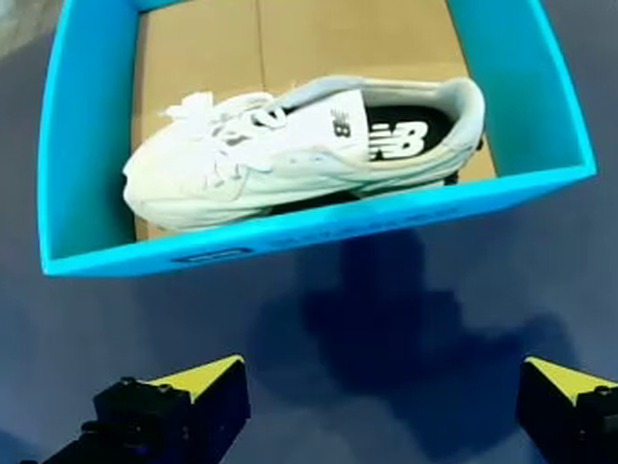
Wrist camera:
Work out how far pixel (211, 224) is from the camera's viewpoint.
28.8 cm.

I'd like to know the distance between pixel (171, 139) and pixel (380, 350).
25.2 cm.

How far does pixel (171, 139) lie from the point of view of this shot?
28.2 cm.

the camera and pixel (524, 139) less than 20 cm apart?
No.

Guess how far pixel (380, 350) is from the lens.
33.0 cm.

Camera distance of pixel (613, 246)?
32.7 cm.

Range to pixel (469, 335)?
32.7 cm.

